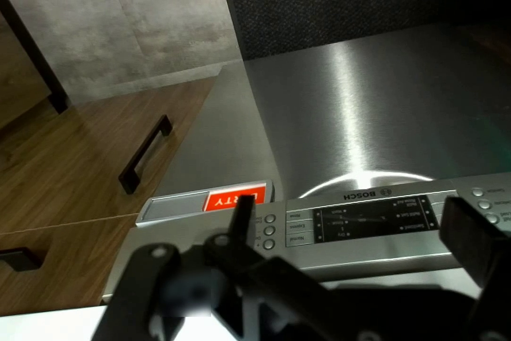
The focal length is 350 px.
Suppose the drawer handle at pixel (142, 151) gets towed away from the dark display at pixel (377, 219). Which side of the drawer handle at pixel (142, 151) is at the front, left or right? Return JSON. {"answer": "left"}
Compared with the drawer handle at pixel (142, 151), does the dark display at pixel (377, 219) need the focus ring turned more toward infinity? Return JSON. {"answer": "no"}
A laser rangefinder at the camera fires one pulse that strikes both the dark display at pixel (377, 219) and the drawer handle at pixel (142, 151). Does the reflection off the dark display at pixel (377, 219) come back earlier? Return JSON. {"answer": "yes"}
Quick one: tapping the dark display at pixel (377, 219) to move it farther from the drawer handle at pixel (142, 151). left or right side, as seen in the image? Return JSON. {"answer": "left"}
